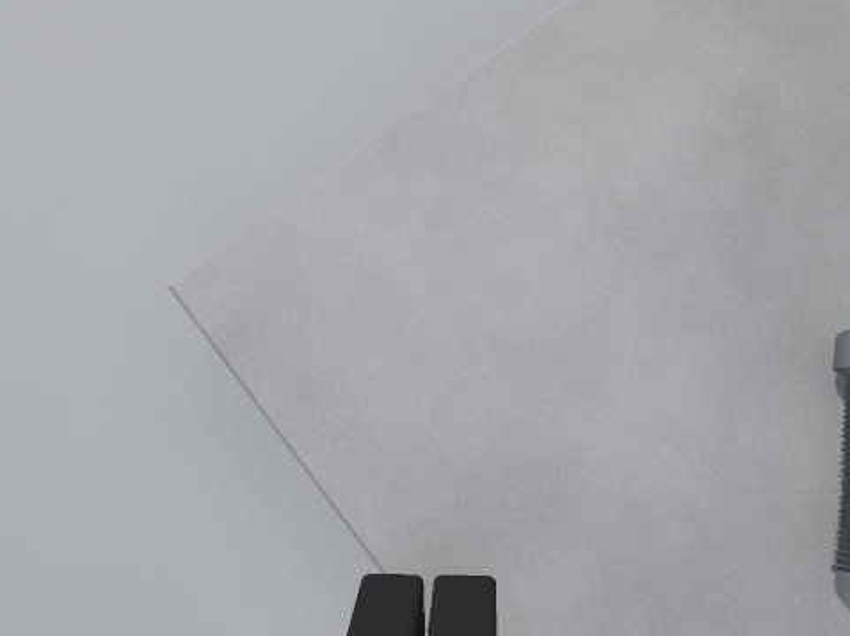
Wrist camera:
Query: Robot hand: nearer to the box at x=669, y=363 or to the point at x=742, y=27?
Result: The box.
